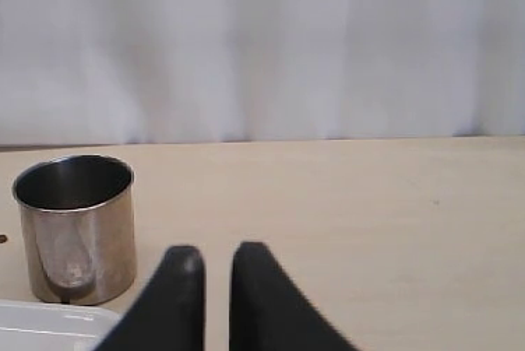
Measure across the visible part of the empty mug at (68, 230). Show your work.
Physical size ~ 7.7 cm
Edge pixels: (22, 232), (133, 228)
Size in pixels = sqrt((133 - 22)**2 + (232 - 228)**2) = 111 px
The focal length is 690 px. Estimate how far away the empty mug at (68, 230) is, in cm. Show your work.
Distance from the camera = focal length * physical size / size in pixels = 690 * 7.7 / 111 = 47.9 cm
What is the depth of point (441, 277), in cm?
50.7
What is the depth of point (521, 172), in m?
0.661
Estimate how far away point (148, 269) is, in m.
0.526
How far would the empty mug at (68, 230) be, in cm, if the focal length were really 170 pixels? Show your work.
Distance from the camera = focal length * physical size / size in pixels = 170 * 7.7 / 111 = 11.8 cm
